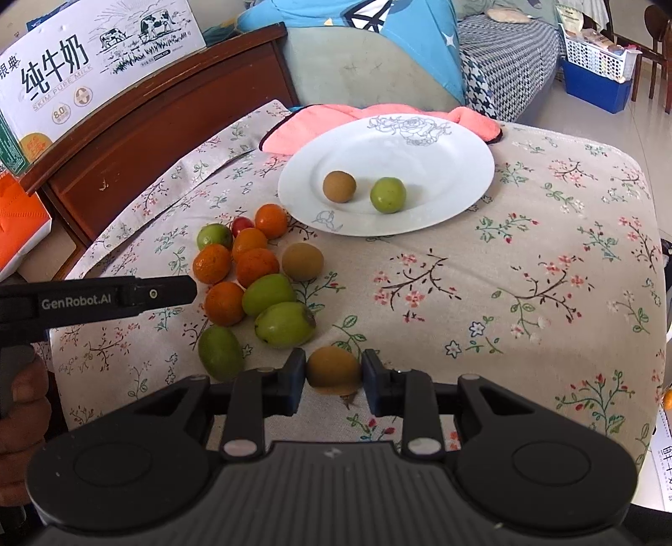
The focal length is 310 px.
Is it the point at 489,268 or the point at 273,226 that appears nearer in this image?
the point at 489,268

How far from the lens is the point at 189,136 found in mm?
410

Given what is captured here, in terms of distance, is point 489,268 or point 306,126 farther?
point 306,126

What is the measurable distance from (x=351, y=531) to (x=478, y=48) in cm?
75.2

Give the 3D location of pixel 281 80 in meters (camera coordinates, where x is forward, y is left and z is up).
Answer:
(0.491, 0.092, 0.376)

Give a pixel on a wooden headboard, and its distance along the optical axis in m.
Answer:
[169,122], 0.374 m

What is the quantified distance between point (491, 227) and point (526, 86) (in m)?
0.831

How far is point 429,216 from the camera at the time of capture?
0.218 m

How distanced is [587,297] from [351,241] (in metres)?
0.178

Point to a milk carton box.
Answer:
(84, 63)

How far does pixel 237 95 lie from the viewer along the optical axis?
1.441ft

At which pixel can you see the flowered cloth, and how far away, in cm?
[525, 269], 18.3 cm

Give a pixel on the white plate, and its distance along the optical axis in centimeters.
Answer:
(454,137), 27.9 centimeters

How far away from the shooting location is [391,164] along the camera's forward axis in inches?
11.31

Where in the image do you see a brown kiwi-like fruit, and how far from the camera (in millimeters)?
[333,371], 127 millimeters

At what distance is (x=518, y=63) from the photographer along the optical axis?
0.570 metres

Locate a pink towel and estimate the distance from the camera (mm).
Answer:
(293,126), 372 mm

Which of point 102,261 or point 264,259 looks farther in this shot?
point 102,261

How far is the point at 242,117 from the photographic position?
466mm

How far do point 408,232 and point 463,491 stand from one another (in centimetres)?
20.0

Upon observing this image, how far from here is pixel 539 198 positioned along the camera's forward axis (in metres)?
0.221

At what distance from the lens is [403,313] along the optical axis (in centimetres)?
18.8

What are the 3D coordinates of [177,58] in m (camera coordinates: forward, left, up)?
(0.368, 0.252, 0.367)
